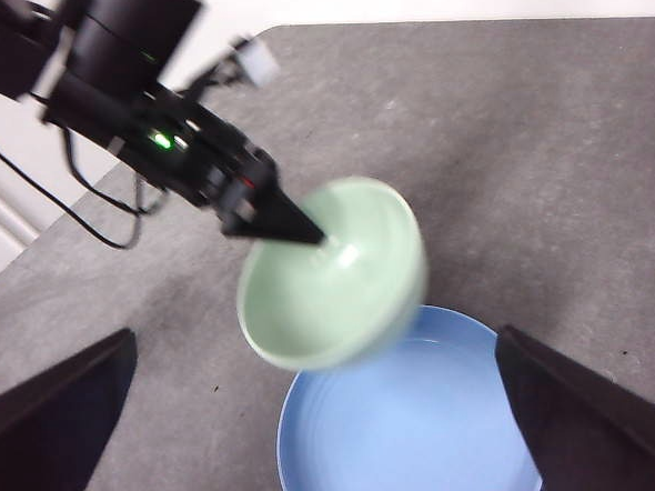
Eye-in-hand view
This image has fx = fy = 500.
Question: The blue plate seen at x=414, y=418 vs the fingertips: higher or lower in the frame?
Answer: lower

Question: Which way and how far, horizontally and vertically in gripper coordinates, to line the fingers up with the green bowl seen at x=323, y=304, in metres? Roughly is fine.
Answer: right: 0.01; down: 0.13

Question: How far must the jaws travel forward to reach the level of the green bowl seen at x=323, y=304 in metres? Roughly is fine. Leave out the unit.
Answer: 0.24

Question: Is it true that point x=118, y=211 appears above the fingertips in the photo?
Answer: yes

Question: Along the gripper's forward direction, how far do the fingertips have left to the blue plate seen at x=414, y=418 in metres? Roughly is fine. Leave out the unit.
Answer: 0.20

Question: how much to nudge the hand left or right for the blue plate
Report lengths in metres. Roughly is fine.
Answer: right: 0.08

